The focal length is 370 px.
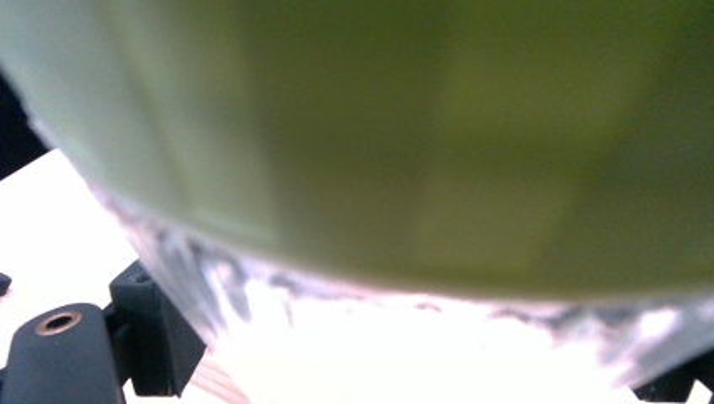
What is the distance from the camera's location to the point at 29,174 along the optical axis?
0.498 metres

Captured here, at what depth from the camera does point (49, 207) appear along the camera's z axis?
0.453 meters

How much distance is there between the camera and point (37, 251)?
1.331 feet

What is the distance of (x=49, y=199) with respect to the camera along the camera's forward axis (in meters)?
0.463

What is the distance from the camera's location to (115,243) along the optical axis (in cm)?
41.5

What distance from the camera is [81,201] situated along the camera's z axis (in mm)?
461

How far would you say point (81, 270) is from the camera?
38.9cm

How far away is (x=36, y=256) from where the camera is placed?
1.315 ft
